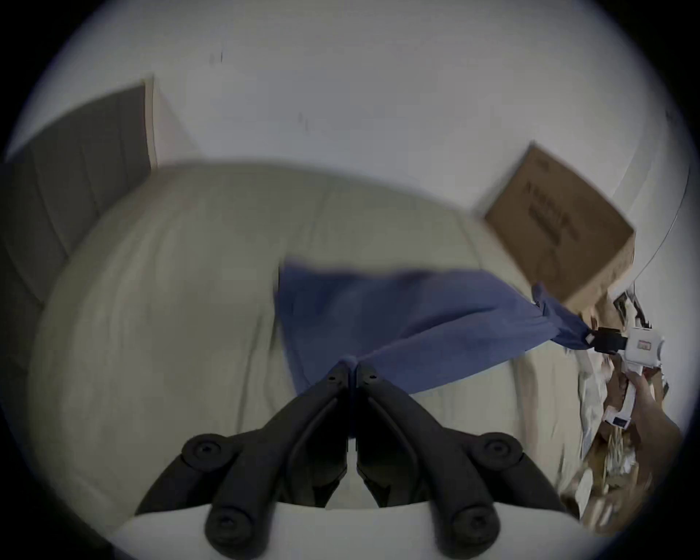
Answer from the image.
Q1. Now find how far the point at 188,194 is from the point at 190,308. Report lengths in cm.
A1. 34.2 centimeters

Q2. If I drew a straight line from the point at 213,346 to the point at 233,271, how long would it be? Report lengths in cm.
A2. 12.4 centimeters

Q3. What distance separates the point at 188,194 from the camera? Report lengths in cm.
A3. 38.1 centimeters

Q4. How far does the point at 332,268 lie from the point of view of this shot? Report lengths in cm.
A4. 34.6 centimeters

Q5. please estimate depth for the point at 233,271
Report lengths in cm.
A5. 29.0 centimeters

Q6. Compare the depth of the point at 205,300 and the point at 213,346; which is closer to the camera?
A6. The point at 213,346

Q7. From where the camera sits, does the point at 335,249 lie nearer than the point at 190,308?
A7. No

